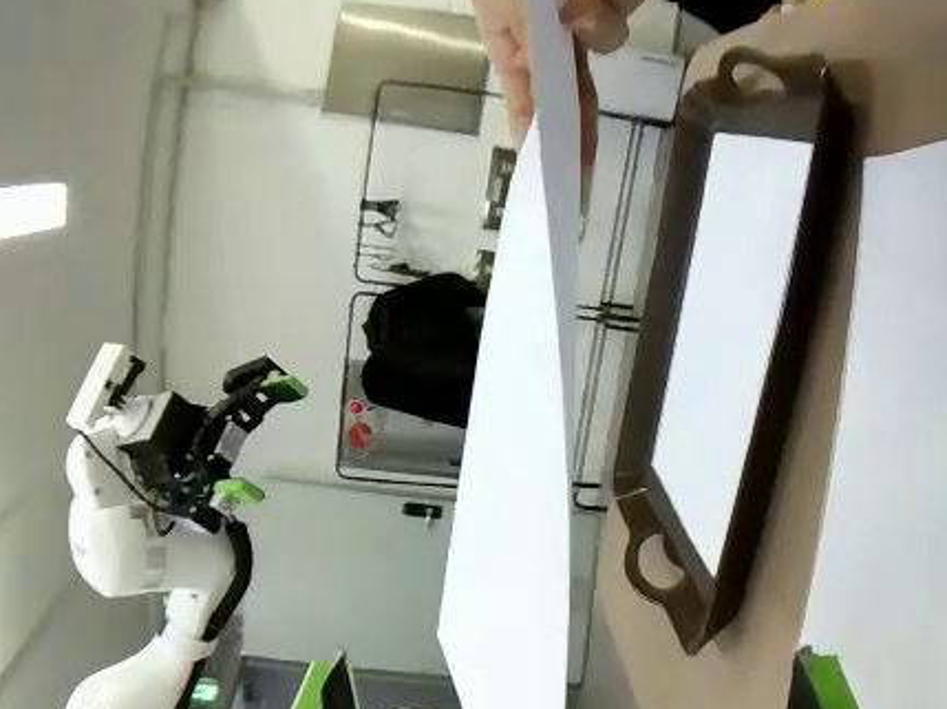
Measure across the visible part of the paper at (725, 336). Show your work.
Actual span ≈ 29.9 cm
Edge pixels: (688, 532), (764, 137)
Span in the image = sqrt((764 - 688)^2 + (532 - 137)^2) = 402 px
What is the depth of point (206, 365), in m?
4.163
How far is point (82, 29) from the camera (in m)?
2.571
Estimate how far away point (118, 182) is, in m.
3.255
